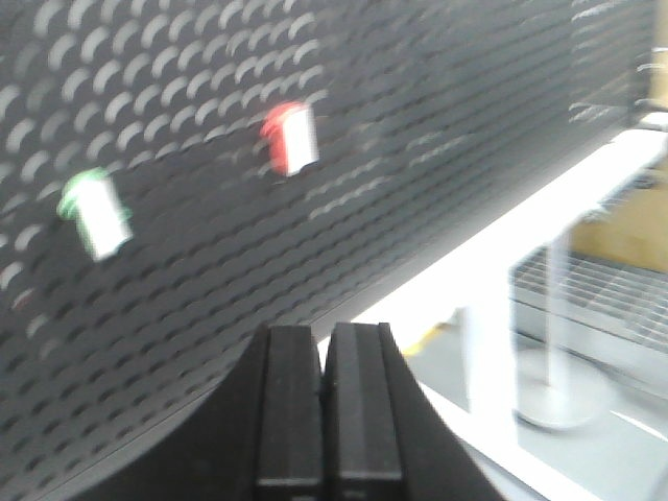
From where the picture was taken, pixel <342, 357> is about 0.096 meters away.
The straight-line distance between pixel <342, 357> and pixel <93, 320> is 0.236 meters.
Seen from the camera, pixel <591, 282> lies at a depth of 1.456 meters.
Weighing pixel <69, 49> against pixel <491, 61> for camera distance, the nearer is pixel <69, 49>.
